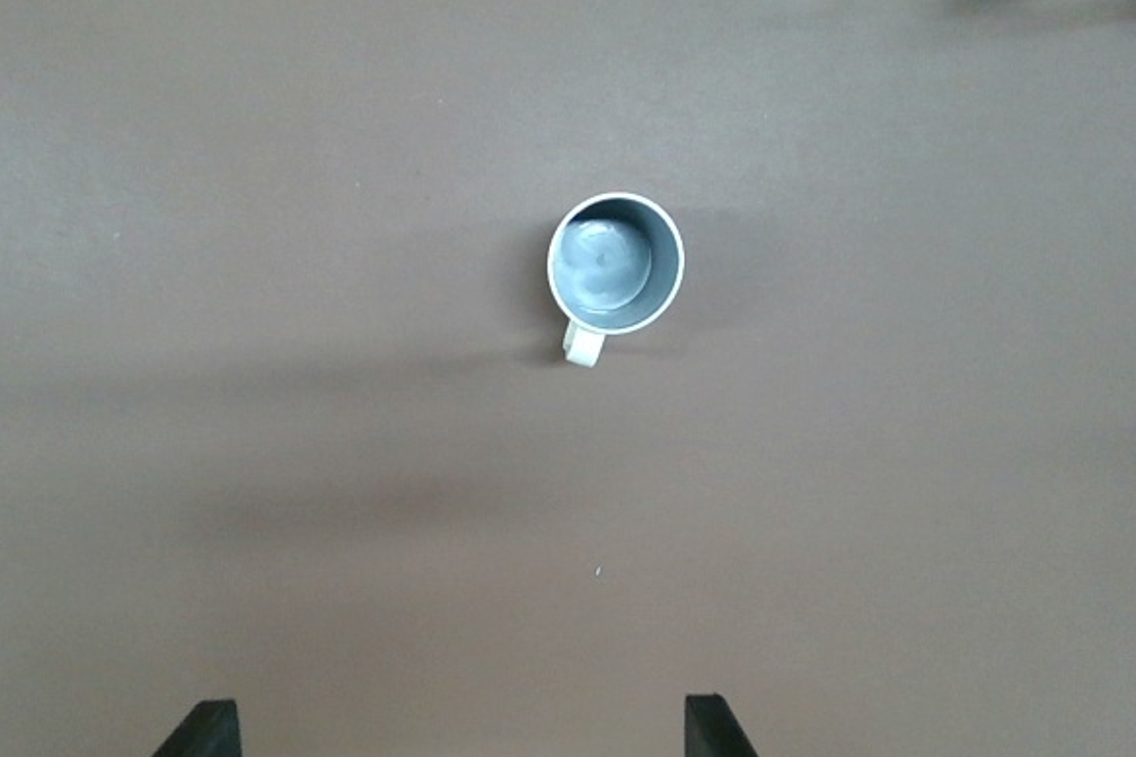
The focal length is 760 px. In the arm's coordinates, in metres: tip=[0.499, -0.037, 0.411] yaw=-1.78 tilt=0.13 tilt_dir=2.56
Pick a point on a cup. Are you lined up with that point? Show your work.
Cup: pixel (616, 249)
Where the gripper would land: (521, 382)
Gap right in the image: about 0.069 m
Gap up in the image: about 0.097 m
Image right, in the arm's axes = (cos(yaw), sin(yaw)) = (cos(-1.78), sin(-1.78)) = (-0.208, -0.978)
Image up, in the arm's axes = (-sin(yaw), cos(yaw)) = (0.978, -0.208)
Move = gap right * image right + gap up * image up = 0.069 * (-0.208, -0.978) + 0.097 * (0.978, -0.208) = (0.081, -0.088) m
New position = tip + move = (0.499, -0.037) + (0.081, -0.088) = (0.580, -0.125) m
Length of the move = sqrt(0.081^2 + (-0.088)^2) = 0.120 m
Lined up (within 0.02 m)? 0.120 >= 0.02, so no
